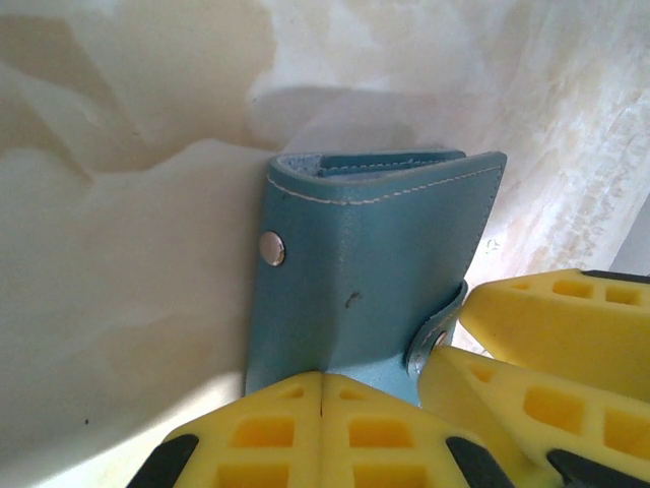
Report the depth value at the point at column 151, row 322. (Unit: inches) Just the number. 3.0
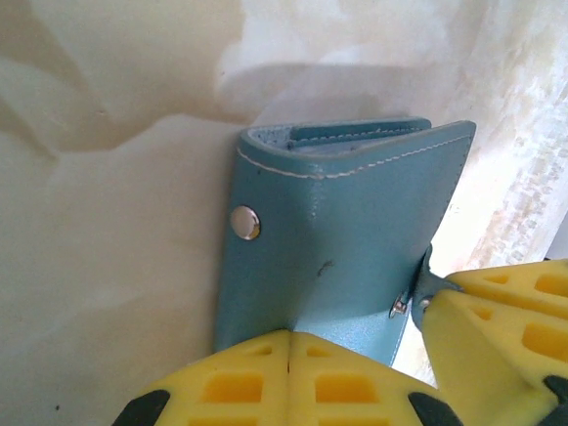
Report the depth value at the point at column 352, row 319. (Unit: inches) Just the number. 4.0
